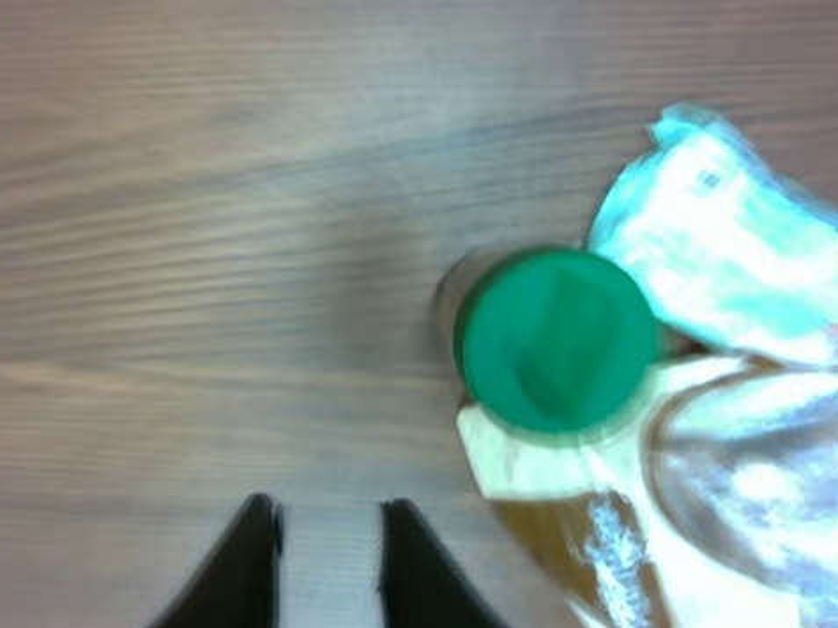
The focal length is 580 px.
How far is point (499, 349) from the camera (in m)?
0.203
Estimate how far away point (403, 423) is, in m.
0.294
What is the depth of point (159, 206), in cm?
28.7
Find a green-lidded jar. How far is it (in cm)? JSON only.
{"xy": [541, 310], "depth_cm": 20.0}
